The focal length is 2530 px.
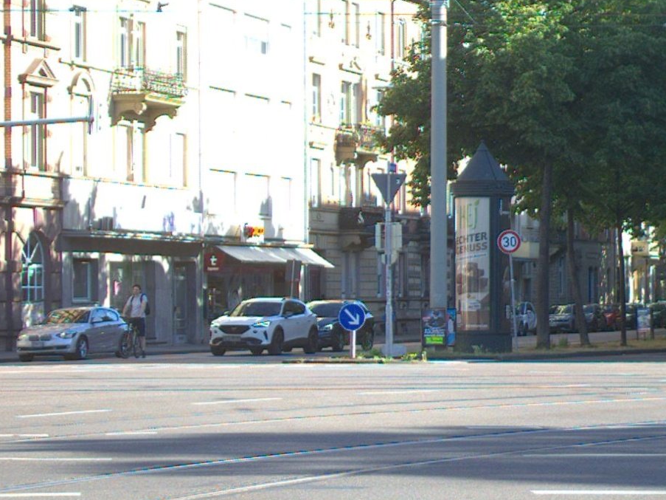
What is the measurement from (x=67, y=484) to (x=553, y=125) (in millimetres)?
50676

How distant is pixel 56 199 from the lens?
74830mm

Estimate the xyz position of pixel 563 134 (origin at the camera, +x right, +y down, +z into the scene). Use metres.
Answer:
(6.18, -3.06, 67.57)

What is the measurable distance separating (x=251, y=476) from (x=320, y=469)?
1.01 metres

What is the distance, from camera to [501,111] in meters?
68.5

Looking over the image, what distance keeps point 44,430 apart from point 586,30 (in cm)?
4649

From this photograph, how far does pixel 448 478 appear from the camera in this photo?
18.0m

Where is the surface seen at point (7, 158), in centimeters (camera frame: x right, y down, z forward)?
(-929, -259, 7263)

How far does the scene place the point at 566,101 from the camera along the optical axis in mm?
67520

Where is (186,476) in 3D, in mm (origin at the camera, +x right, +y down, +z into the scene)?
(-1047, 1605, 18049)

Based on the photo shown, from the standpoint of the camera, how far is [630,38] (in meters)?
68.1

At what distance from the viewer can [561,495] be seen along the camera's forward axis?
16.7m

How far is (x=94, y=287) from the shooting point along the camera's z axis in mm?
77643

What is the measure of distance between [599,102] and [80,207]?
16.7 meters

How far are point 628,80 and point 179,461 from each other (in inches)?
1973

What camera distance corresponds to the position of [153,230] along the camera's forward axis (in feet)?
260

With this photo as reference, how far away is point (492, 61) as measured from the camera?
68.8 metres

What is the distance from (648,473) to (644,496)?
200 centimetres
